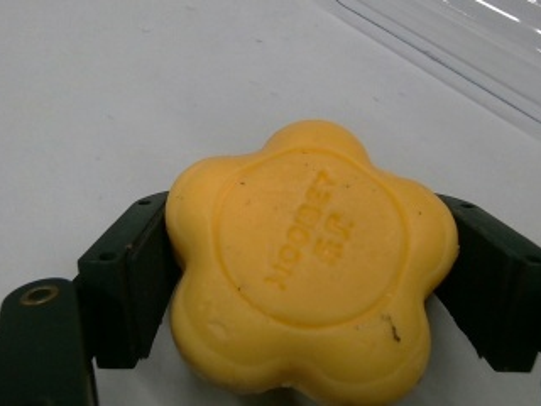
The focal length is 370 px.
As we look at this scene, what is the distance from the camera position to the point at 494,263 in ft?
0.232

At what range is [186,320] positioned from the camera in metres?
0.068

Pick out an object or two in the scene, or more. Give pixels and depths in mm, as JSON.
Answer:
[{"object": "yellow flower-shaped soap", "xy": [308, 264], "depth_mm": 69}]

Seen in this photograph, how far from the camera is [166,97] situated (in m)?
0.134

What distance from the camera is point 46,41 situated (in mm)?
147

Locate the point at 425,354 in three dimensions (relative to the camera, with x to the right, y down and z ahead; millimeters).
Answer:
(28, 28, 67)

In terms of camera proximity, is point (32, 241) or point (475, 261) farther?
point (32, 241)

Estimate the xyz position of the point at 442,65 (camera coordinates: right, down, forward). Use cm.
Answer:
(6.7, -5.4, 14.3)

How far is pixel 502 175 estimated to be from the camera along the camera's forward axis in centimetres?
12.0

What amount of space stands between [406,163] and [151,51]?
10.6 centimetres

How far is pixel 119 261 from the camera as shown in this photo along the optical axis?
0.208ft

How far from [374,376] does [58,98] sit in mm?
136

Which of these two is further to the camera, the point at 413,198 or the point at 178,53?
the point at 178,53

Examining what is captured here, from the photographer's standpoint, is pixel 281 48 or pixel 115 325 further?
pixel 281 48

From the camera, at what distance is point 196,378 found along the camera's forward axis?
3.60 inches

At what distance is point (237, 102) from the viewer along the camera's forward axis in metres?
0.133

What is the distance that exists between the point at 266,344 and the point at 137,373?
0.046 m

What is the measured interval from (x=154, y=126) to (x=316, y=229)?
0.266ft
